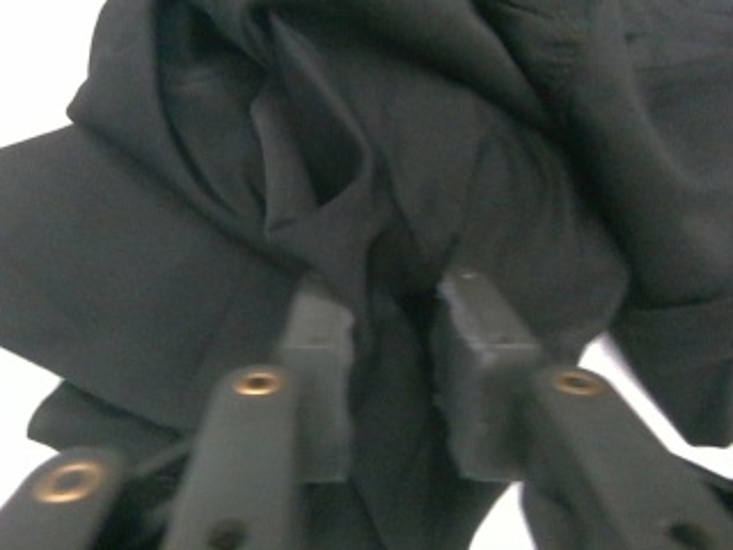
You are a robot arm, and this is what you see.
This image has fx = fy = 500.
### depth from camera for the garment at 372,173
114 millimetres.

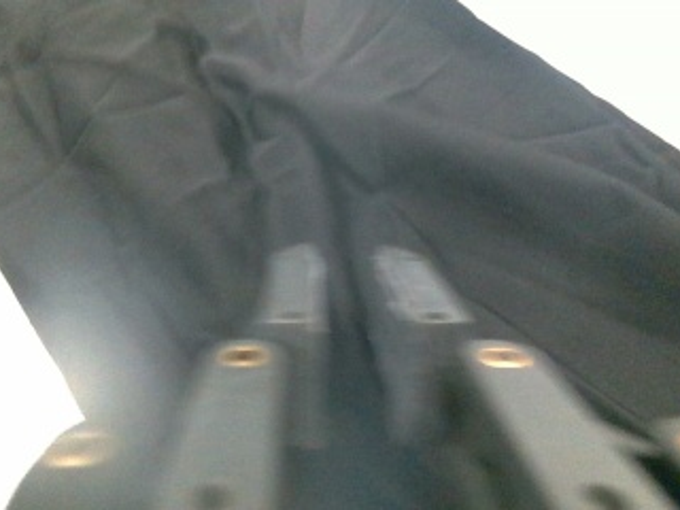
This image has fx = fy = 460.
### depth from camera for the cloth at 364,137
183 millimetres.

